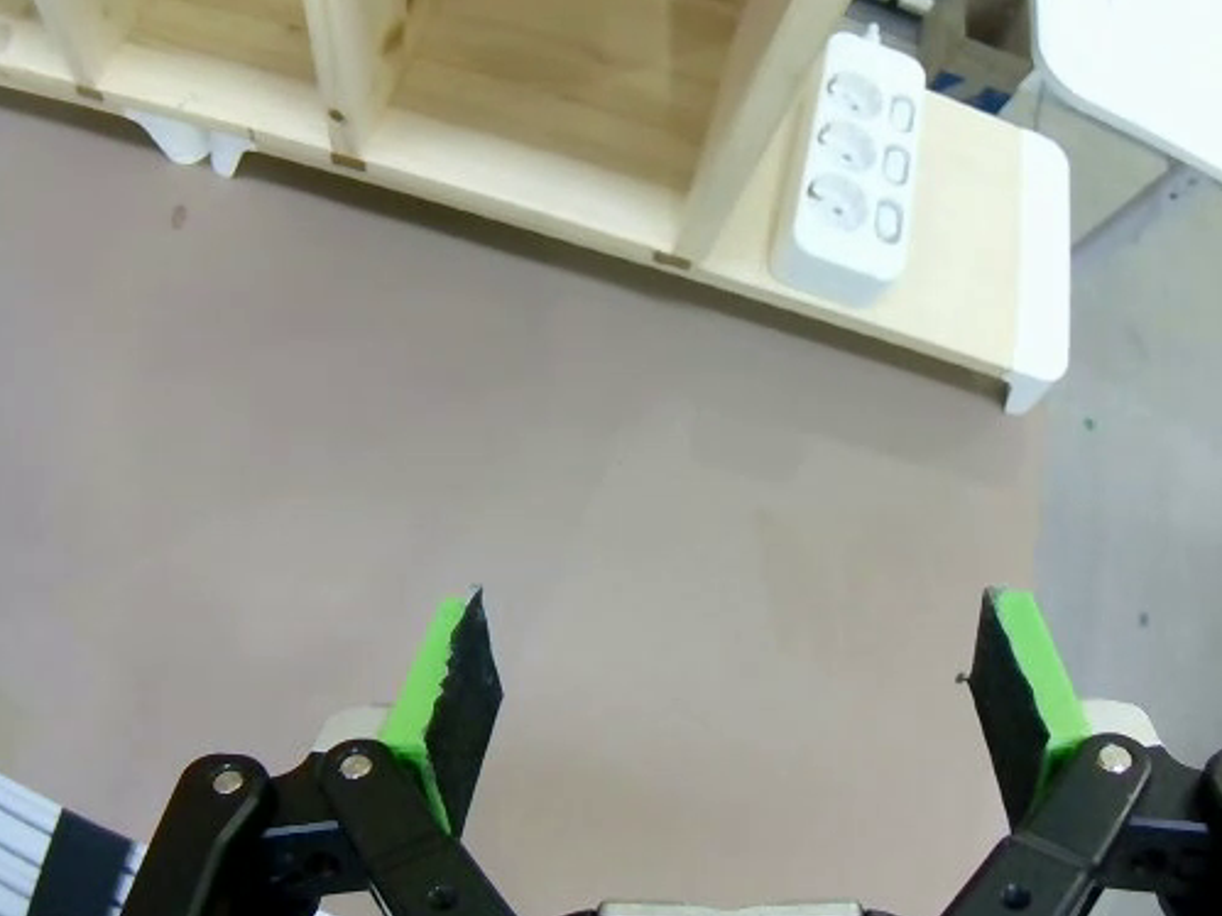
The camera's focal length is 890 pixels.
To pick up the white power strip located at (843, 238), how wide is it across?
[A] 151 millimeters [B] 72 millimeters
B
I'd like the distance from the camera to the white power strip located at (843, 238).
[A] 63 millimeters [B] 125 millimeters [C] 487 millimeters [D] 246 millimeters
C
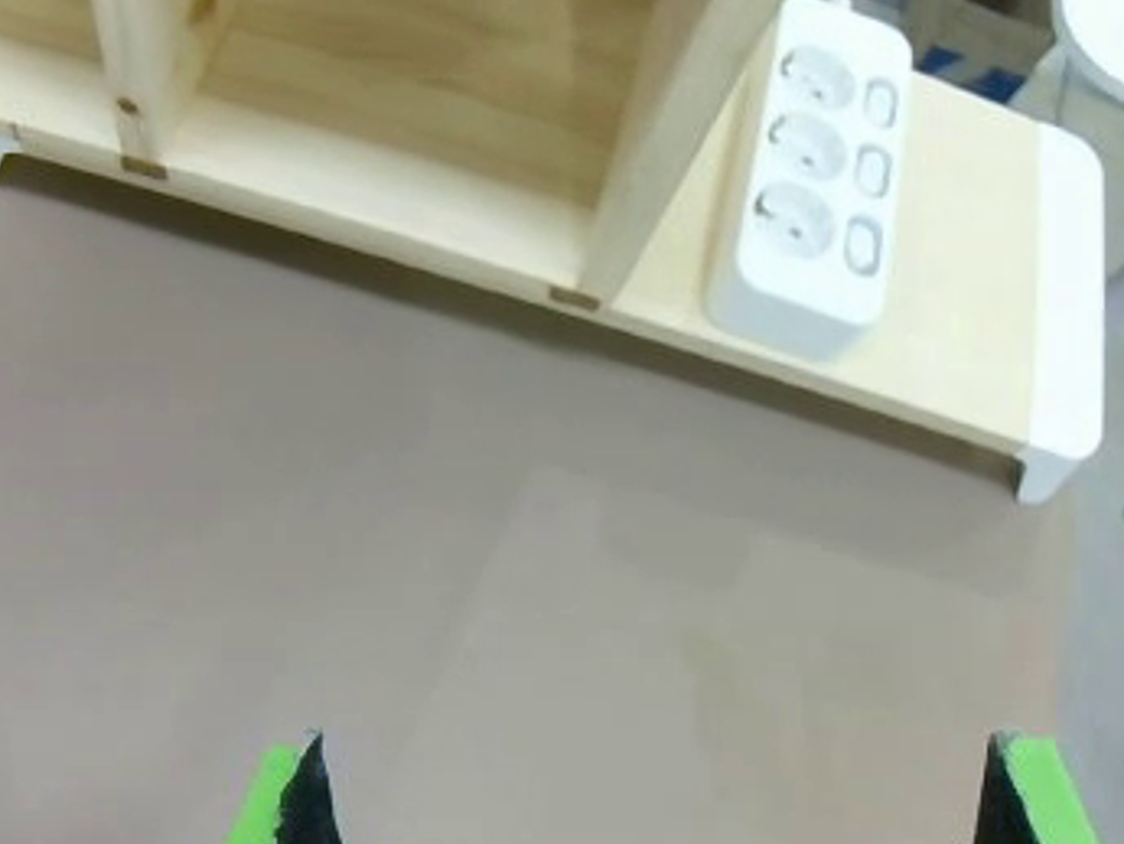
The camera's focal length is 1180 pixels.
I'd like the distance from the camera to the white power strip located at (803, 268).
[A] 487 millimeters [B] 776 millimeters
A
